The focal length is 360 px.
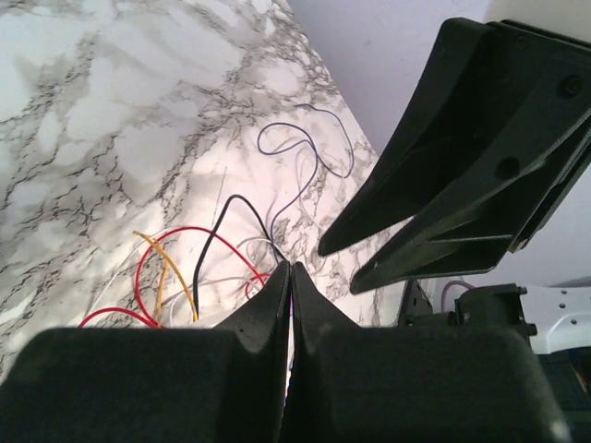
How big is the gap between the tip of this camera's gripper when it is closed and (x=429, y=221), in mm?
66

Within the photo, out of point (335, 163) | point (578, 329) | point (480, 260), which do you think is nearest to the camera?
point (480, 260)

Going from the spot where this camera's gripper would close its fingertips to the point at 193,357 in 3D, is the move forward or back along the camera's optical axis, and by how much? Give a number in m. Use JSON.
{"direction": "back", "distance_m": 0.117}

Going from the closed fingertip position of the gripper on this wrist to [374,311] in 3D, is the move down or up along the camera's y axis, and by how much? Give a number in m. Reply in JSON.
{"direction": "down", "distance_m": 0.093}

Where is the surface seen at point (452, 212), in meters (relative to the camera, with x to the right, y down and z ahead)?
(0.065, -0.004, 0.150)

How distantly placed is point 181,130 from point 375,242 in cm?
31.3

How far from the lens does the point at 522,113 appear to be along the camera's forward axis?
0.134 meters

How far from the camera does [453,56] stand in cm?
15.7

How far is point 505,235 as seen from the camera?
0.552ft

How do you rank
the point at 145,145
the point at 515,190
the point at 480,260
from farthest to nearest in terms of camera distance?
the point at 145,145 → the point at 480,260 → the point at 515,190

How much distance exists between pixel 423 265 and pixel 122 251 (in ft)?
0.606

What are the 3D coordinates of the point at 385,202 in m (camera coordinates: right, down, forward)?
(0.046, -0.010, 0.183)

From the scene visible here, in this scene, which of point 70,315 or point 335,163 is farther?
point 335,163

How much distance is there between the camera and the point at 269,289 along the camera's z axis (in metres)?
0.110

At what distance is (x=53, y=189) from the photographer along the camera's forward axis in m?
0.214

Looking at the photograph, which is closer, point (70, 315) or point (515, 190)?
point (515, 190)

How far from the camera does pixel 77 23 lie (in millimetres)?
262

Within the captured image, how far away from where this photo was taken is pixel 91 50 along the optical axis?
26.4cm

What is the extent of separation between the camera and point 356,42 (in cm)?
61.4

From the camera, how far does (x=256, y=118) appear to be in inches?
15.44

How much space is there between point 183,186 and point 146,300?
0.096 meters

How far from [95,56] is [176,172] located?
101 mm

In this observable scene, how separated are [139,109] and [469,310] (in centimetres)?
39.8

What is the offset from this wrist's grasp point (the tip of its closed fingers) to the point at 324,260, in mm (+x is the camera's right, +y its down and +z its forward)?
(39, 24, 255)

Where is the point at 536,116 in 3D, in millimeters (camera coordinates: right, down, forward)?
(88, -39, 131)

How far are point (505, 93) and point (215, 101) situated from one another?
0.874 ft

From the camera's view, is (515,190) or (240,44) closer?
(515,190)
